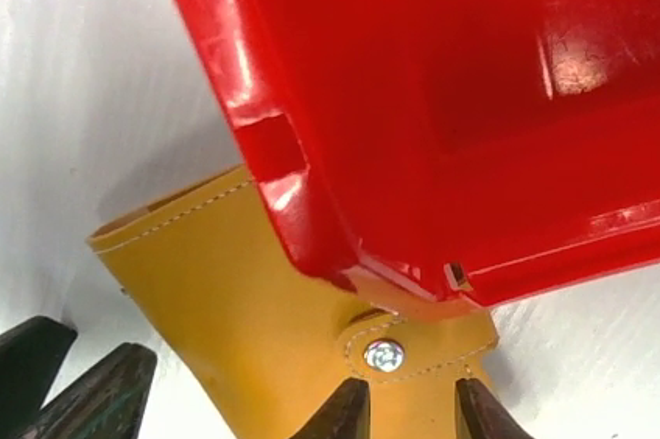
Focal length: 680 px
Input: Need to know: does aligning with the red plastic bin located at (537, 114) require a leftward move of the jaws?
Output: no
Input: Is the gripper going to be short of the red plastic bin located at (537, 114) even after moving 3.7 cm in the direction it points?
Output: yes
